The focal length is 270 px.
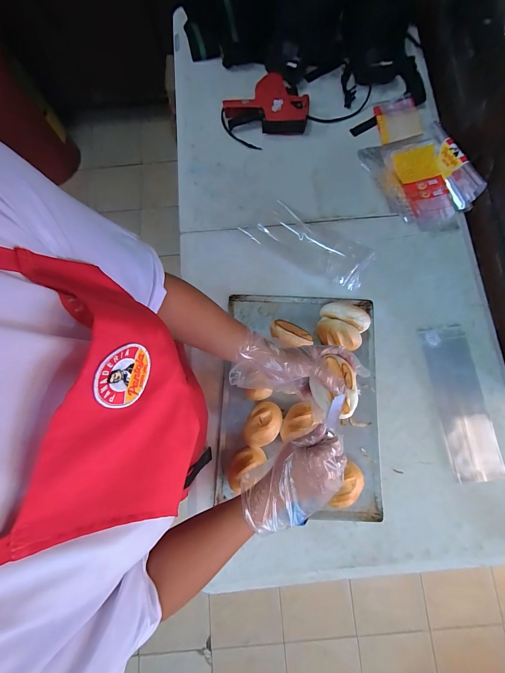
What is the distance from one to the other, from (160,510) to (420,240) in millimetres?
732

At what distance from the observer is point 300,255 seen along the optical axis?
0.625 m

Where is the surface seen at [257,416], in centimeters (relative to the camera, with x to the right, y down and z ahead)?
(1.3, 15.6, 50.1)

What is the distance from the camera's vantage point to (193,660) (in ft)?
3.162

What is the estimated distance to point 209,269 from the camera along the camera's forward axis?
646 mm

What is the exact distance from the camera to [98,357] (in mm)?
179

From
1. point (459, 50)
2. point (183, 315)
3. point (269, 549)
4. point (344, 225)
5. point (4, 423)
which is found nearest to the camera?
point (4, 423)

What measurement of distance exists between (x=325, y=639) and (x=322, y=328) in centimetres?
130.5

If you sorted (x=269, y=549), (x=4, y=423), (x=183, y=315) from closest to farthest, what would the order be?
1. (x=4, y=423)
2. (x=183, y=315)
3. (x=269, y=549)

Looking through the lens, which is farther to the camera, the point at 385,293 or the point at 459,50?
the point at 459,50

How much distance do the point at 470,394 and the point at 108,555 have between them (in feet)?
2.156

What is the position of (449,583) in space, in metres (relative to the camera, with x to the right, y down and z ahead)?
(0.804, 1.005, 0.959)

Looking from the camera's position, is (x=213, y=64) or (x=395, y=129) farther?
(x=213, y=64)

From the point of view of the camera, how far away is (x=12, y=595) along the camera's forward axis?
0.474 feet

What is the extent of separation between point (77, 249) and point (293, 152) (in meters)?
0.685

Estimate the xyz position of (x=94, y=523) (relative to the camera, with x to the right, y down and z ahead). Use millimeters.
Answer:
(-107, 129, 179)

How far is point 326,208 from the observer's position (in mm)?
661

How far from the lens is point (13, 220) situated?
179mm

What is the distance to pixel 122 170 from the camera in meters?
1.644

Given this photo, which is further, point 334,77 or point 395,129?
point 334,77

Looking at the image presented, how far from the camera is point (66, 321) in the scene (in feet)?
0.638

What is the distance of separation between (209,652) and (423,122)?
6.245 feet

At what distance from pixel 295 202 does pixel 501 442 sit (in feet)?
2.235
